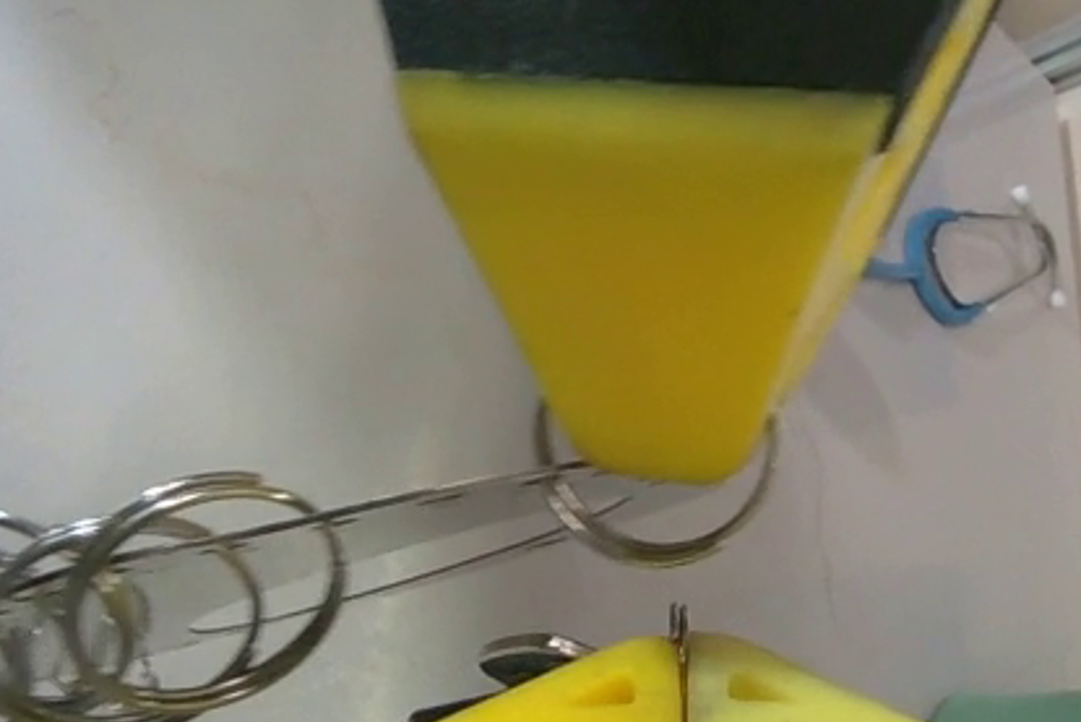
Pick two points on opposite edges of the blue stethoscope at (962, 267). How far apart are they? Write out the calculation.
Actual size ~ 6.9 cm
Edge pixels: (950, 207), (973, 322)
Size in the image = sqrt((973 - 950)**2 + (322 - 207)**2) = 117 px
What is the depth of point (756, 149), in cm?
6.8
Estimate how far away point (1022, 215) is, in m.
0.670
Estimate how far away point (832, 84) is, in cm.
6.6
